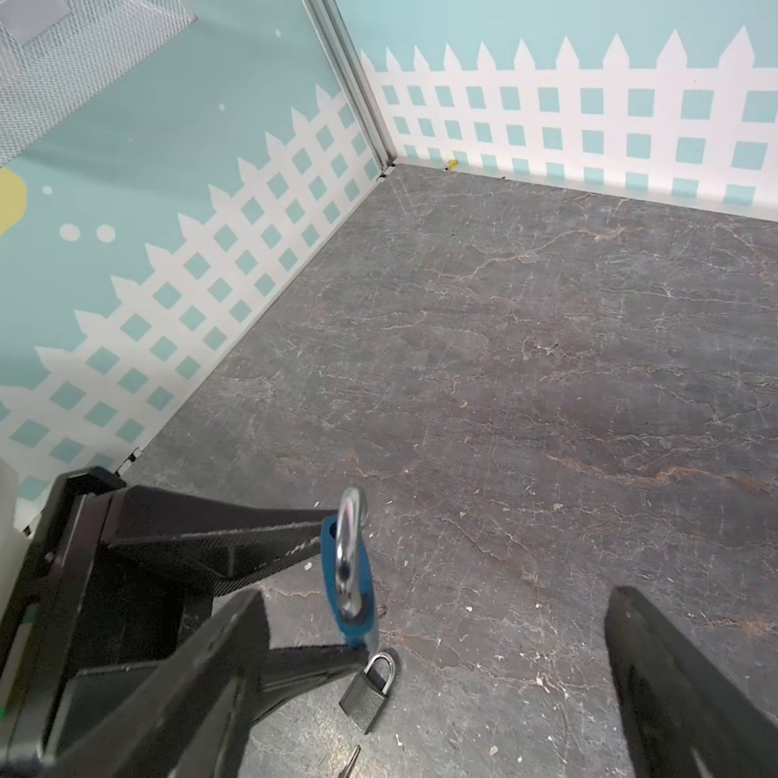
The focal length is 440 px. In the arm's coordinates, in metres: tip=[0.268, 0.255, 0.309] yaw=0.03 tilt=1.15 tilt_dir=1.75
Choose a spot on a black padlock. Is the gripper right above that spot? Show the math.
Black padlock: at (363, 701)
Spot straight below the gripper: (561, 696)
Error right in the picture ~ -0.159 m
Error up in the picture ~ 0.001 m
Picture right, in the arm's axes = (cos(yaw), sin(yaw)) = (cos(0.03), sin(0.03)) = (1.000, 0.030)
Picture up, in the arm's axes = (-sin(yaw), cos(yaw)) = (-0.030, 1.000)
Move = error right * picture right + error up * picture up = -0.159 * (1.000, 0.030) + 0.001 * (-0.030, 1.000) = (-0.159, -0.004) m
Goal = tip + move = (0.268, 0.255) + (-0.159, -0.004) = (0.109, 0.251) m
Distance to move = sqrt((-0.159)**2 + (-0.004)**2) = 0.159 m
Lined up (within 0.02 m)? 0.159 >= 0.02, so no
